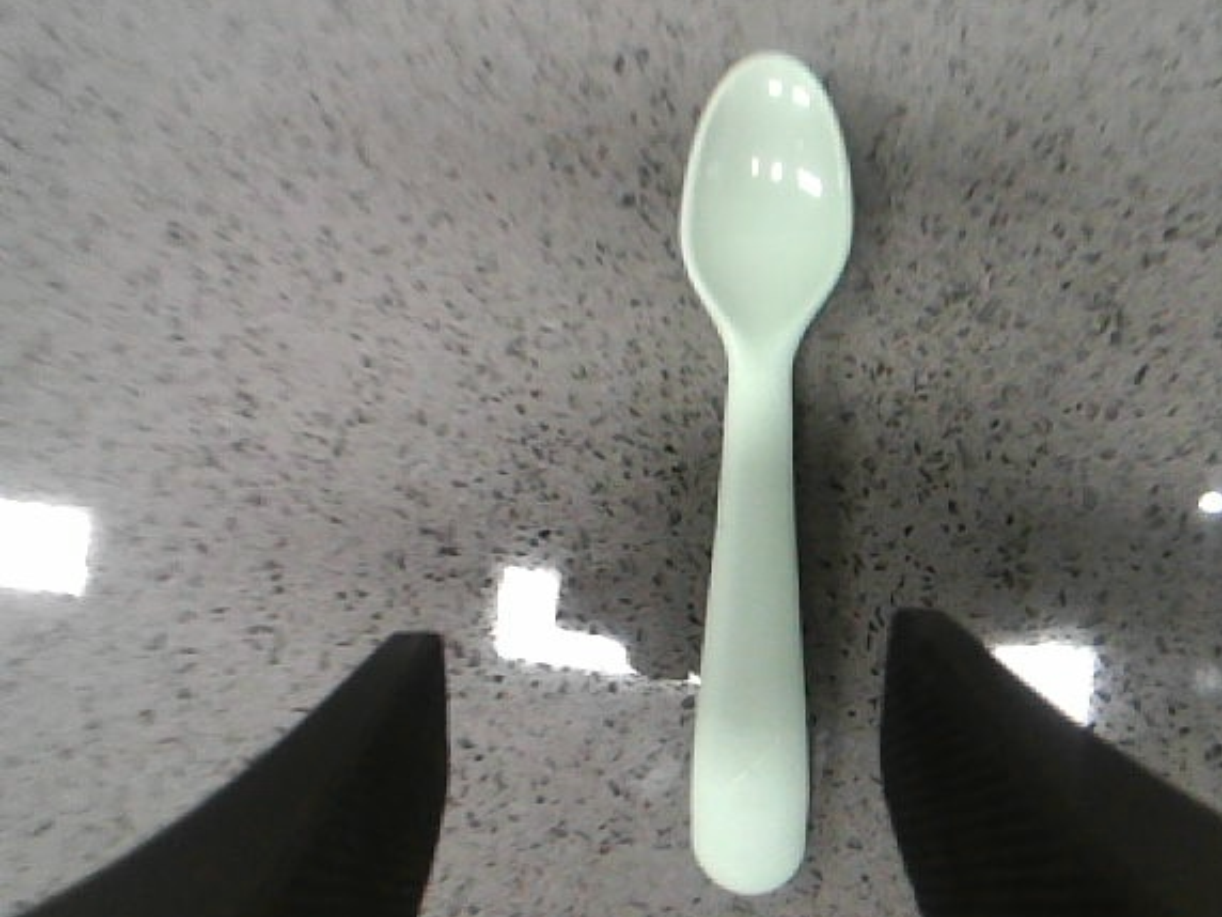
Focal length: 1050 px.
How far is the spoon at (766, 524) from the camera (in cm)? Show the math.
True span ~ 15.2 cm
Edge pixels: (766, 54), (766, 890)
Span in pixels = 890 - 54 = 836 px
Depth = focal length * true span / span in pixels = 1050 * 15.2 / 836 = 19.1 cm
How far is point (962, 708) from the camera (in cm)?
9.6
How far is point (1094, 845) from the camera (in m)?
0.08
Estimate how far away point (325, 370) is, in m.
0.21
